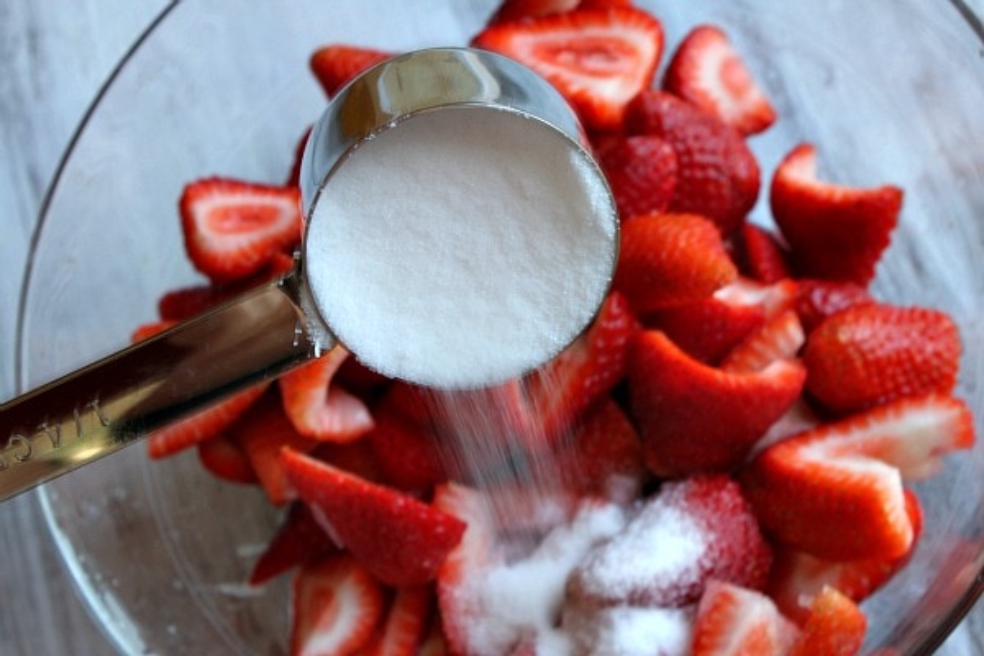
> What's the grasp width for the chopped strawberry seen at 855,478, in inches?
Somewhere near 1.1 inches.
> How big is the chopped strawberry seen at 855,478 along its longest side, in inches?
1.7 inches.
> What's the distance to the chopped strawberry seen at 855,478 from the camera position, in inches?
It's about 11.8 inches away.
